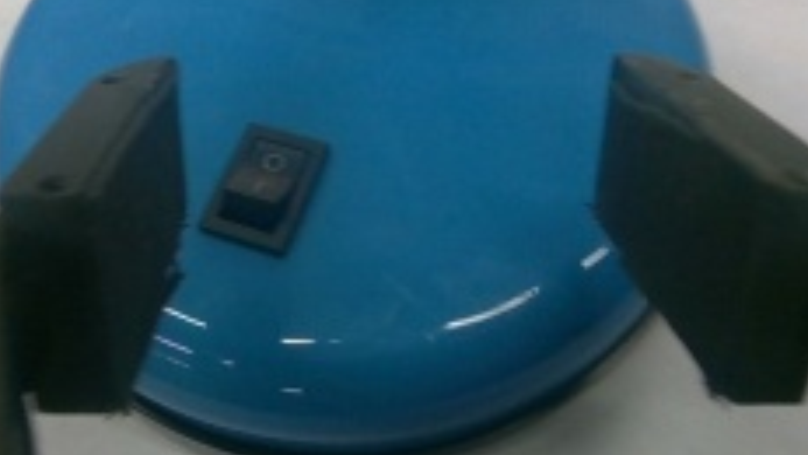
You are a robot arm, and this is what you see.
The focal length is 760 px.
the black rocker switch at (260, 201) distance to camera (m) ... 0.12
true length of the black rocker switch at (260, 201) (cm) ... 2
